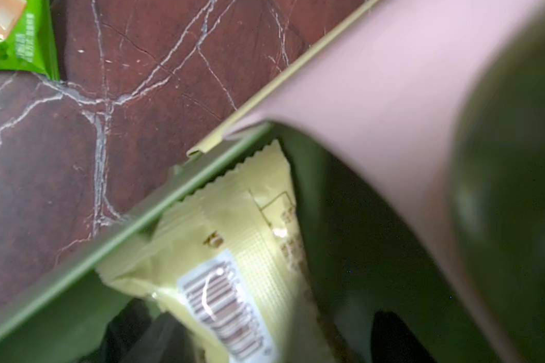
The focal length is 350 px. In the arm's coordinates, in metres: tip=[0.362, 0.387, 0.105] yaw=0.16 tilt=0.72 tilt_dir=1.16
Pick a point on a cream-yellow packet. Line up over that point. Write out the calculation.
Cream-yellow packet: at (234, 283)
Going straight down, the gripper lands at: (278, 331)
Gap right in the picture ≈ -0.016 m
Gap up in the picture ≈ 0.015 m
Picture right, in the arm's axes = (cos(yaw), sin(yaw)) = (cos(0.16), sin(0.16)) = (0.987, 0.159)
Picture up, in the arm's axes = (-sin(yaw), cos(yaw)) = (-0.159, 0.987)
Move = gap right × picture right + gap up × picture up = -0.016 × (0.987, 0.159) + 0.015 × (-0.159, 0.987) = (-0.018, 0.012) m
Target = tip + move = (0.362, 0.387) + (-0.018, 0.012) = (0.344, 0.399) m
Length of the move = √((-0.018)² + 0.012²) = 0.022 m
Lined up before moving (within 0.02 m)? 0.022 ≥ 0.02, so no
